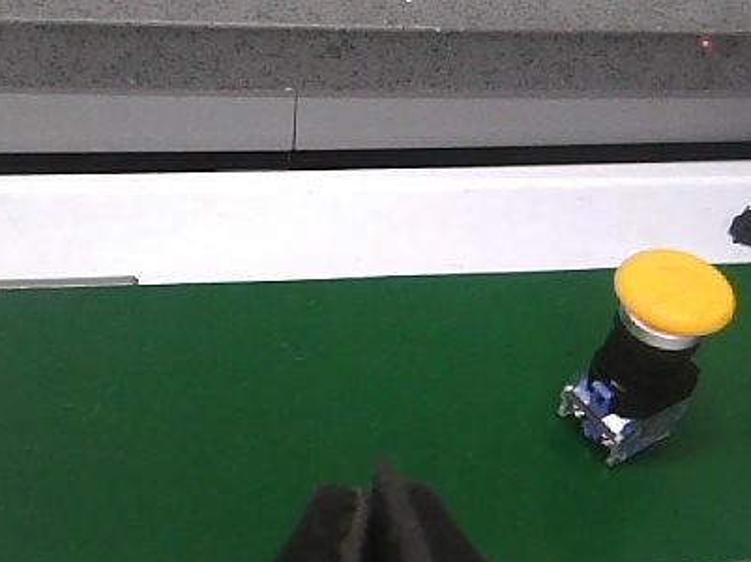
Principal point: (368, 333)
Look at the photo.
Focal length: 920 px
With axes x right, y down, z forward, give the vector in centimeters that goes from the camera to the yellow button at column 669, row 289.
(9.8, -1.4, 30.1)

